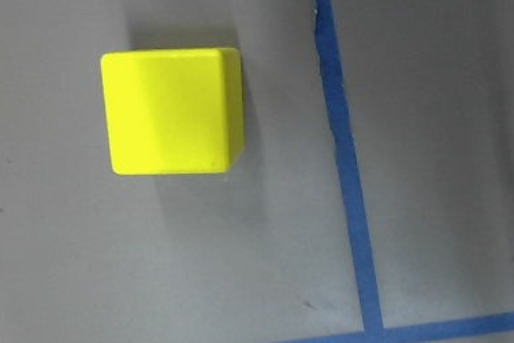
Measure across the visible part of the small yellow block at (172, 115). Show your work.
Real span ≈ 4.9 cm
Opposite edges: (170, 49), (175, 172)
Apparent span = √((175 − 170)² + (172 − 49)²) = 123 px
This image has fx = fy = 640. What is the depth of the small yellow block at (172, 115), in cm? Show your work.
Distance from the camera = focal length × real span / apparent span = 640 × 4.9 / 123 = 25.5 cm
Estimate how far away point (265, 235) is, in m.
0.32
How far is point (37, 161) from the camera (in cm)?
31.9
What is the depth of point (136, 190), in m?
0.32
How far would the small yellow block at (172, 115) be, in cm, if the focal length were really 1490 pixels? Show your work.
Distance from the camera = focal length × real span / apparent span = 1490 × 4.9 / 123 = 59.4 cm
